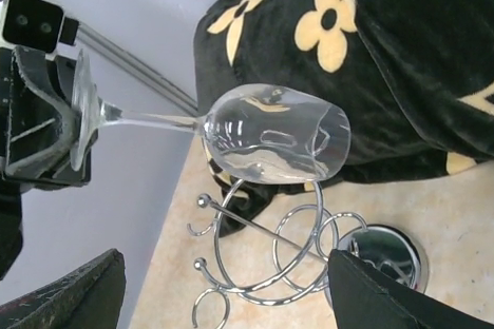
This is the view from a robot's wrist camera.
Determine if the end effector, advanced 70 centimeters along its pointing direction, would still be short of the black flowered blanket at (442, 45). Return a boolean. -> false
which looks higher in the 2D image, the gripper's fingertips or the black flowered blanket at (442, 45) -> The black flowered blanket at (442, 45) is higher in the 2D image.
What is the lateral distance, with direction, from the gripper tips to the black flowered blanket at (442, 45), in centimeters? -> Roughly 21.2 centimeters to the right for the black flowered blanket at (442, 45).
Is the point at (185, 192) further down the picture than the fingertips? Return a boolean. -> False.
